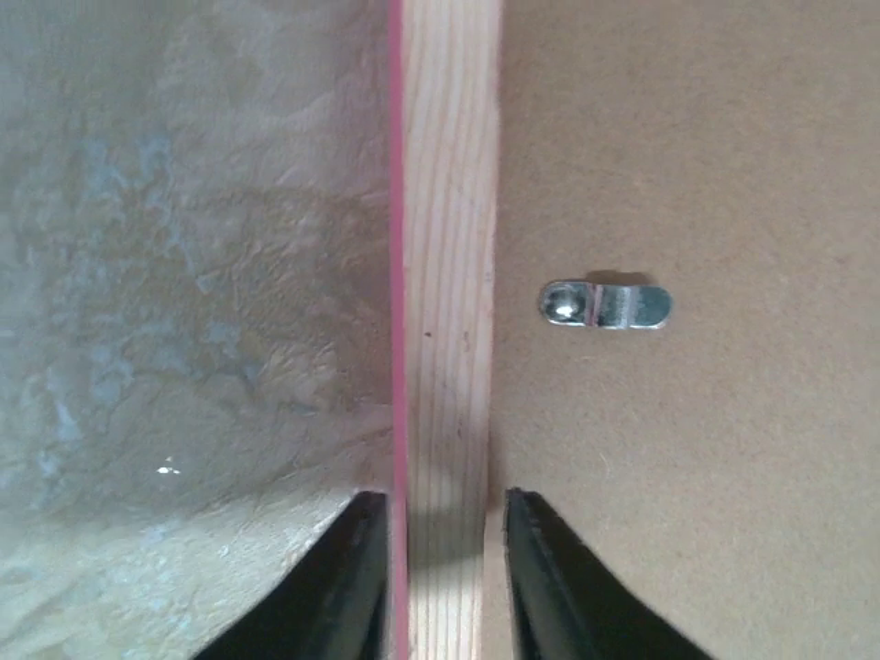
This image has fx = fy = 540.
can u tell if the small bent silver metal clip is left or right of gripper

Right.

Please tell me if, in the camera image, the end effector must shift up or down to be aimed at the small bent silver metal clip.

Up.

Advance the TCP 1.2 inches along its approach direction: would it remain short of the small bent silver metal clip? Write 1 for yes and 0 for no.

0

